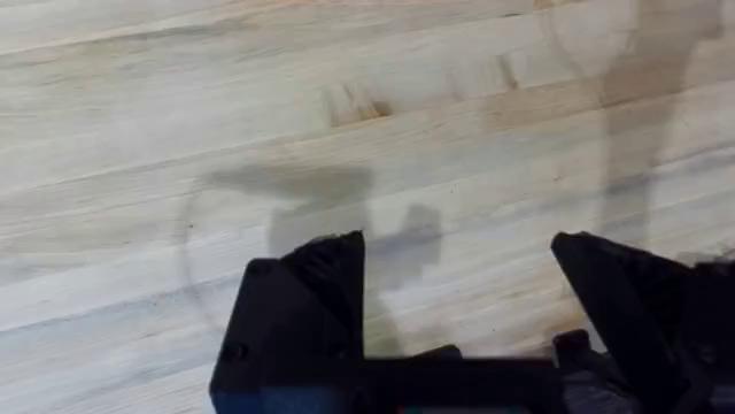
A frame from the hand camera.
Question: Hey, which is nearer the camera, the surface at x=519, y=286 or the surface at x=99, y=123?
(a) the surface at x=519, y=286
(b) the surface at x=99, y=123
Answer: b

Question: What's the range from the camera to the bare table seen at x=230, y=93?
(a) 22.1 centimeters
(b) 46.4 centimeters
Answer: b

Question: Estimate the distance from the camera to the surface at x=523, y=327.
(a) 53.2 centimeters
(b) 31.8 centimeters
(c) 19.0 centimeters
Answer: a

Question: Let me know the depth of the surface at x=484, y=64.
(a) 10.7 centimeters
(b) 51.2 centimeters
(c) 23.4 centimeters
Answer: b

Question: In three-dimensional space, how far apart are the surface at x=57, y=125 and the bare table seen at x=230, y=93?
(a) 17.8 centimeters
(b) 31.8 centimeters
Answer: a

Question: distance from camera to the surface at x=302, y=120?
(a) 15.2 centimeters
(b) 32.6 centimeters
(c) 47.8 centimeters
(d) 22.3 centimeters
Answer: c

